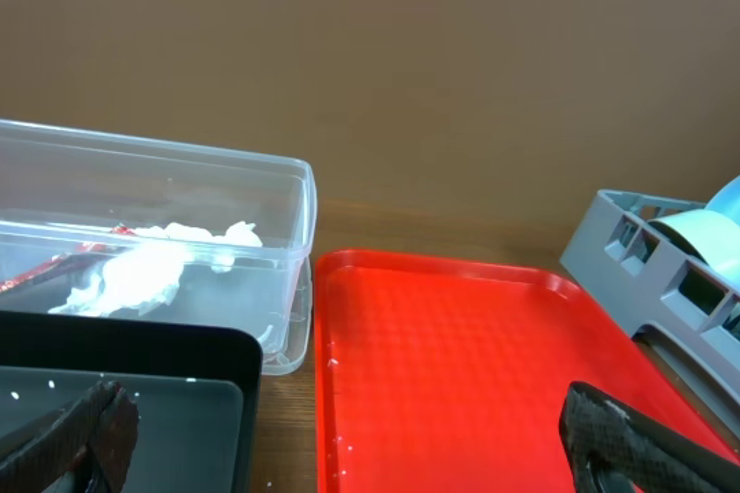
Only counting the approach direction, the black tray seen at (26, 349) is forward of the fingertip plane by 0.157 metres.
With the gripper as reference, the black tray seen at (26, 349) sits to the left.
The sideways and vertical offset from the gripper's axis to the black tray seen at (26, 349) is 0.210 metres left and 0.114 metres down.
